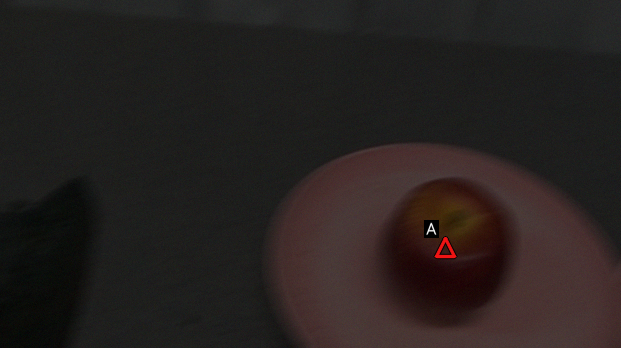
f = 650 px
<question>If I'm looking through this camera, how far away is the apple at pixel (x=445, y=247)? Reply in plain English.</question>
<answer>Along the camera's viewing axis, the apple at pixel (x=445, y=247) is 37.2 cm out.</answer>
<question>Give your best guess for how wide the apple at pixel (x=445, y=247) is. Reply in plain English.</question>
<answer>Edge to edge, the apple at pixel (x=445, y=247) spans 7.4 cm.</answer>
